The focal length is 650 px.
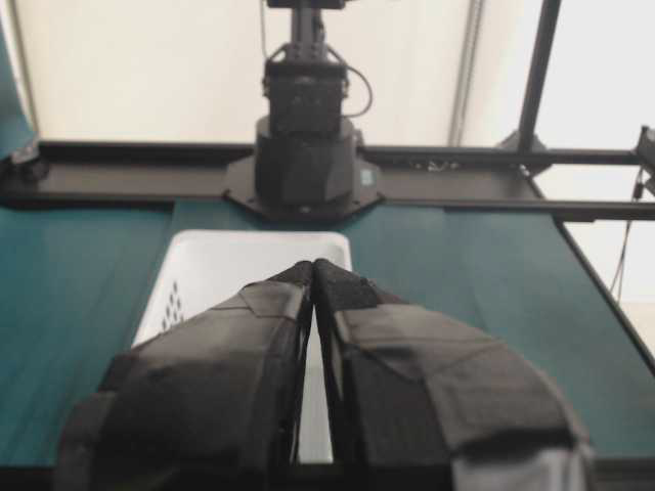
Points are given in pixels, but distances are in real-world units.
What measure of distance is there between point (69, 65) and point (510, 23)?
902 mm

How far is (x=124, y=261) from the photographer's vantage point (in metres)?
0.709

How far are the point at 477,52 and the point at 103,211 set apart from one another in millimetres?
856

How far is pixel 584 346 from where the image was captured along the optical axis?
60.4cm

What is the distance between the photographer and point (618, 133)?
4.621 ft

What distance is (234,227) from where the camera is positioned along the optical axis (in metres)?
0.746

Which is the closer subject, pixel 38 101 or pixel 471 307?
pixel 471 307

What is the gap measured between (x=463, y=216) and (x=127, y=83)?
85.5 centimetres

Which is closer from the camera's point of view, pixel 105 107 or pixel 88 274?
pixel 88 274

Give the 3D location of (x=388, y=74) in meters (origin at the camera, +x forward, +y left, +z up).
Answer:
(1.341, -0.149, 0.345)

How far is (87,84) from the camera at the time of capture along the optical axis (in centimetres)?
136.5

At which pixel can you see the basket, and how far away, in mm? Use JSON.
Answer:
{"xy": [206, 260], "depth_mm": 530}

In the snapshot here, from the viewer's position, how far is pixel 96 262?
70.7cm

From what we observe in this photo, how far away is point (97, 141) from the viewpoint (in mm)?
937

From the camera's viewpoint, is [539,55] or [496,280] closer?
[496,280]

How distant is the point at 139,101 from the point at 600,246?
3.644 ft

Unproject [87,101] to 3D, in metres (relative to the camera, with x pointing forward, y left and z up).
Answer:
(1.383, 0.486, 0.297)

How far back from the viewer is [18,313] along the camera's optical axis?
2.065ft
